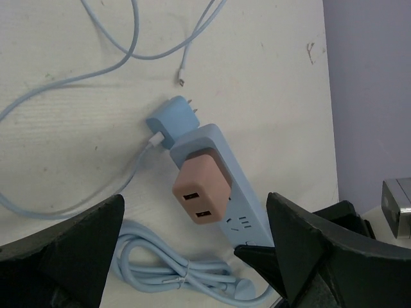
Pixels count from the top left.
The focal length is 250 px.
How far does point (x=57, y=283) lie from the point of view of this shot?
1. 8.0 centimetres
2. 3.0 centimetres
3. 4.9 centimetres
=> 1
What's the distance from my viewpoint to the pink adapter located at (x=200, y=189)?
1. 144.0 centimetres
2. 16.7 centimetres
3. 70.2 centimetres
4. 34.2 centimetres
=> 2
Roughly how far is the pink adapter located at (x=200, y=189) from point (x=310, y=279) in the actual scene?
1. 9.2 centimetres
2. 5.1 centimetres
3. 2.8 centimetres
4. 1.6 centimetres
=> 1
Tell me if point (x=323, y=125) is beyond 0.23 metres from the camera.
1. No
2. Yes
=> 2
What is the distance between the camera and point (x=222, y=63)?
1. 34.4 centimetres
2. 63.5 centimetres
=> 1
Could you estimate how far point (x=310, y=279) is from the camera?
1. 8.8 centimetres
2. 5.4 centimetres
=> 1
